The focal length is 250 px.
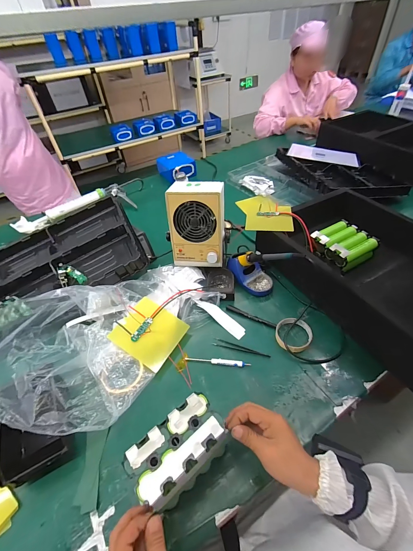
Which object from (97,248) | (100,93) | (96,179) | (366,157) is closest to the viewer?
(97,248)

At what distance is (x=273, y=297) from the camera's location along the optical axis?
2.208 ft

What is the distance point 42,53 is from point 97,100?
0.679 meters

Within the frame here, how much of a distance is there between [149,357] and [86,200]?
753 mm

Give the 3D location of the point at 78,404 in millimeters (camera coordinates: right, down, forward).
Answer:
(-237, 238, 463)

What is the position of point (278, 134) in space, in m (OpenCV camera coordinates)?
(0.395, -0.778, 1.385)

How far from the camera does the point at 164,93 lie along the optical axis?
94.85 inches

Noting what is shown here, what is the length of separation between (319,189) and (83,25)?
180.7cm

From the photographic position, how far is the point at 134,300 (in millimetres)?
637

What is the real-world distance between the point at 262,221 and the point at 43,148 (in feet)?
4.956

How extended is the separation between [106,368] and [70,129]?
8.427 feet

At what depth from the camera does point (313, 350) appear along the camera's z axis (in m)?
0.565

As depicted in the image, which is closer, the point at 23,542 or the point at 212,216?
the point at 23,542

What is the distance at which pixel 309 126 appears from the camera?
1.288m

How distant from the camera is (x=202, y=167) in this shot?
1.180 metres

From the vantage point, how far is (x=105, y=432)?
1.570 feet

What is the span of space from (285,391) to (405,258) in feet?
1.593

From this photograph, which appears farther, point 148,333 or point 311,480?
point 148,333

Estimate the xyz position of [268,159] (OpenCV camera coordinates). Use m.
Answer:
(0.294, -0.547, 1.188)

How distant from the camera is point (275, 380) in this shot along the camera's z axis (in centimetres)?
52.2

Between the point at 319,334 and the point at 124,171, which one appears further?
the point at 124,171

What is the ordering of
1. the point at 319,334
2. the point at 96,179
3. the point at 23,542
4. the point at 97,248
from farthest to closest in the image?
the point at 96,179 > the point at 97,248 > the point at 319,334 > the point at 23,542

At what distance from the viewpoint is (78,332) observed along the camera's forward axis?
1.949 feet
